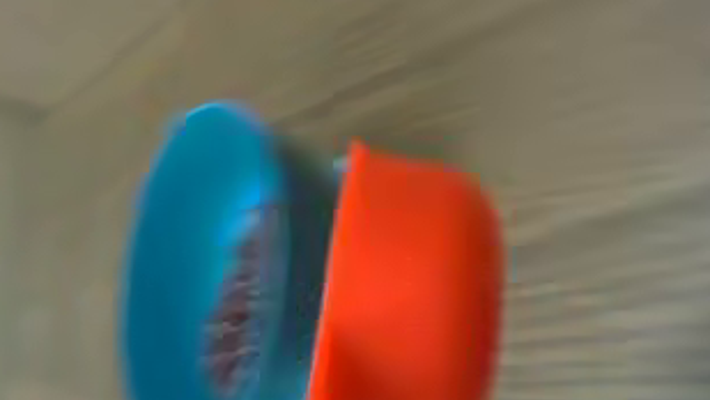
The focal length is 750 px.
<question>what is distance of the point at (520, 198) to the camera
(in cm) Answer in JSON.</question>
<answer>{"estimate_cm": 33.0}</answer>
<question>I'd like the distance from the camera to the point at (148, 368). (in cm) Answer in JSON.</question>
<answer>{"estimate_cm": 39.4}</answer>
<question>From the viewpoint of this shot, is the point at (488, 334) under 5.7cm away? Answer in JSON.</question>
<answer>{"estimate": false}</answer>
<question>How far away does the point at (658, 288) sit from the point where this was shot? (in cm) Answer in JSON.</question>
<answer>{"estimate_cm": 27.1}</answer>
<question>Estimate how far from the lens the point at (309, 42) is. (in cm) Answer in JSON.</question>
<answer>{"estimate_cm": 50.0}</answer>
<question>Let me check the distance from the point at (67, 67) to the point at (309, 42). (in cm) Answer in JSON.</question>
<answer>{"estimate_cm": 50.6}</answer>
